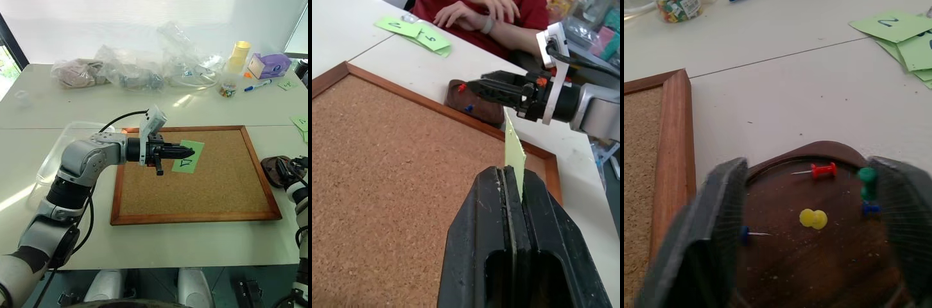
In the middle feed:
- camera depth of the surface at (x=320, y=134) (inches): 9.0
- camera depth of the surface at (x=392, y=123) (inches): 10.9
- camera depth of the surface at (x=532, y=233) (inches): 2.4
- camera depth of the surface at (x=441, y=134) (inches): 11.6
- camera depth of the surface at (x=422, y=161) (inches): 10.0
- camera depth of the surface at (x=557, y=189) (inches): 11.8
